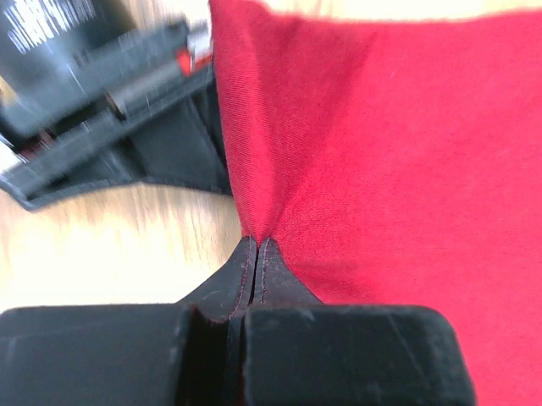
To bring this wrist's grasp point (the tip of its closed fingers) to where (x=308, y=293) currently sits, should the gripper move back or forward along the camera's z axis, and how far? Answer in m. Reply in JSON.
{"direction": "back", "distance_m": 0.064}

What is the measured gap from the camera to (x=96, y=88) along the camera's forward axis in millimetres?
116

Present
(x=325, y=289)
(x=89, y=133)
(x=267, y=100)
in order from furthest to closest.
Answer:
(x=325, y=289) > (x=267, y=100) > (x=89, y=133)

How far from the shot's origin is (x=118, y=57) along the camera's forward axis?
11.7 cm

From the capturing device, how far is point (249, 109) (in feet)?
0.526

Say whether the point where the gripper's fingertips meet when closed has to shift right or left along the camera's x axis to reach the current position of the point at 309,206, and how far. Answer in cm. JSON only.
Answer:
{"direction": "right", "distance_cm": 2.6}

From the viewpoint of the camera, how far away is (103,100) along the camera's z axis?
0.390ft

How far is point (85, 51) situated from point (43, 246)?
0.436ft

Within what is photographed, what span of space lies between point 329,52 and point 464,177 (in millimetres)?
111

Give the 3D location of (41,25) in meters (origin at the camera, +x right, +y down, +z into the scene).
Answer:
(-0.075, -0.059, 0.107)

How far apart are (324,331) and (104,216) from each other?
0.193 m

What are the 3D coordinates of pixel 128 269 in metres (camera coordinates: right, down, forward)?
(-0.087, 0.037, 0.198)

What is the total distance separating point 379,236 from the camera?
7.69 inches

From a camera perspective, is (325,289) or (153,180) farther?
(325,289)

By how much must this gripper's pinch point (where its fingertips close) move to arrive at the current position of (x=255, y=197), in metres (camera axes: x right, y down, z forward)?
(-0.003, -0.021, 0.019)

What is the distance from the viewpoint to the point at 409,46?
7.66 inches

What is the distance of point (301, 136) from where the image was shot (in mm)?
187

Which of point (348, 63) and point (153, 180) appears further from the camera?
point (348, 63)

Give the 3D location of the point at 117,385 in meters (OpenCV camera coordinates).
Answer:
(-0.014, 0.016, 0.029)

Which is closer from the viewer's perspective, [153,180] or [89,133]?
[89,133]

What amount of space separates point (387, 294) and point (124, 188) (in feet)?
0.560

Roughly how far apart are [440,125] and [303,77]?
0.087 m

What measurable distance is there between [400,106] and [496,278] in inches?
4.93

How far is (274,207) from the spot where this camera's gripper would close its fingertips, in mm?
31

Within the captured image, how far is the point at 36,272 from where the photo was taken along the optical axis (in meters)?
0.195

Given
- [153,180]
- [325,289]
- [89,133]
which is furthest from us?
[325,289]

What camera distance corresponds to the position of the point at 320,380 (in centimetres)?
3.0
